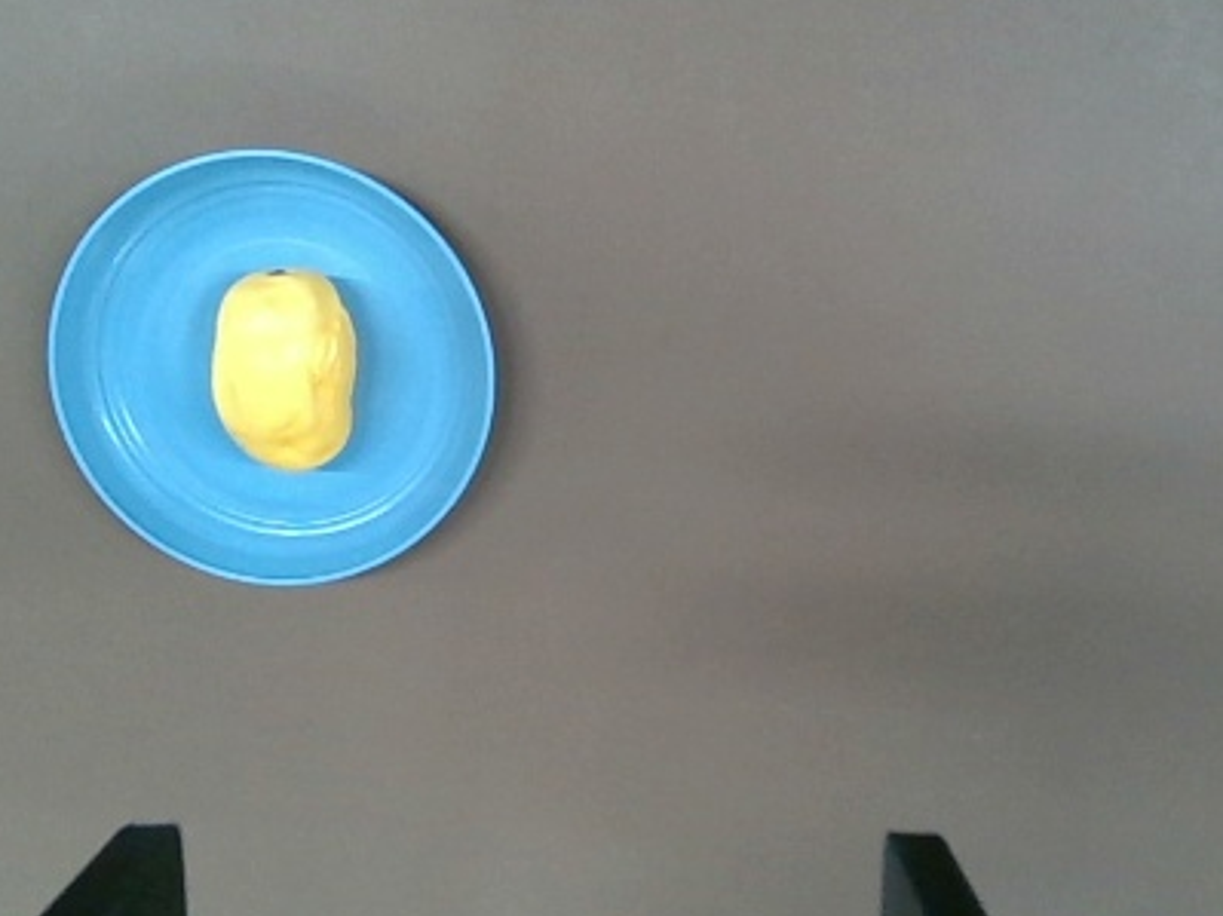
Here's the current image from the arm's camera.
A ruler laid along the potato at (286,369) would read about 86 mm.
Relative to the camera, the blue plate at (139,421) sits at a depth of 549 mm.
The span of the potato at (286,369) from edge to edge is 59 mm.
